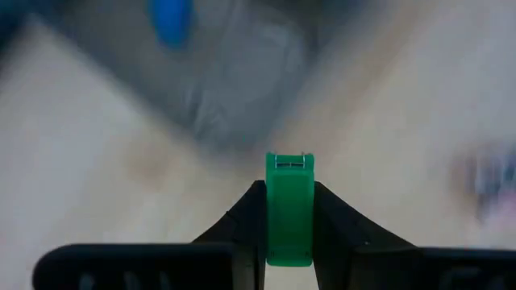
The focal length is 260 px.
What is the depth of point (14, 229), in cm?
19.2
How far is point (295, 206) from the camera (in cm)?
8.6
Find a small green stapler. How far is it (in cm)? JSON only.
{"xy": [289, 210], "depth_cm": 8.6}
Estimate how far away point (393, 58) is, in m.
0.214
